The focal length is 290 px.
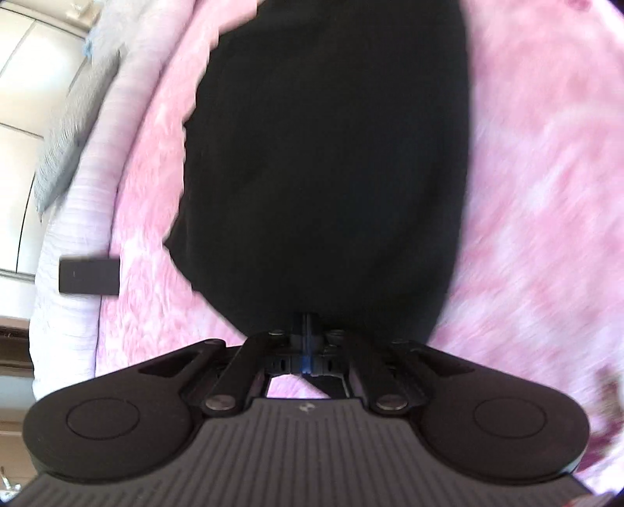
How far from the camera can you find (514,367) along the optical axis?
0.338ft

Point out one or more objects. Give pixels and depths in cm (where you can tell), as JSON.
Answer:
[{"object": "white wardrobe", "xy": [23, 117]}, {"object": "small black box", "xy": [89, 275], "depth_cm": 42.3}, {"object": "pink floral blanket", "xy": [538, 187], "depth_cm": 10.8}, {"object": "black garment", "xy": [324, 164]}]

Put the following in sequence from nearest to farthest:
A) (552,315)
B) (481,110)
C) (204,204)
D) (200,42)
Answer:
(552,315)
(481,110)
(204,204)
(200,42)

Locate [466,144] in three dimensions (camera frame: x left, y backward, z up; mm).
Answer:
(-87, -135, 58)

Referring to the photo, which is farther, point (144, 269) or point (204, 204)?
point (144, 269)

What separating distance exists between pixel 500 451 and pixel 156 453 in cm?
6.7

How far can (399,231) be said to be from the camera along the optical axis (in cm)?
14.1

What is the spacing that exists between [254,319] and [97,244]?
1.548 feet

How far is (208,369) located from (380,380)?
0.167 ft

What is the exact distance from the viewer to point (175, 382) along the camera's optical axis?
6.6 centimetres

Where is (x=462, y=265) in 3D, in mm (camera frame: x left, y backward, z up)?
(-77, -129, -8)

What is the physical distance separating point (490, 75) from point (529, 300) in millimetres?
133

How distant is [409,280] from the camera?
13.8cm

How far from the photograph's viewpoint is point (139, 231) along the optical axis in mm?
365

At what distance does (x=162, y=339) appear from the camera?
11.13 inches

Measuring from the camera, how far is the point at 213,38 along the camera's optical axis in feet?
1.224

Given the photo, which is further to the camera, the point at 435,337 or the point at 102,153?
the point at 102,153

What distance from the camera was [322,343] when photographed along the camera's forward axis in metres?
0.106
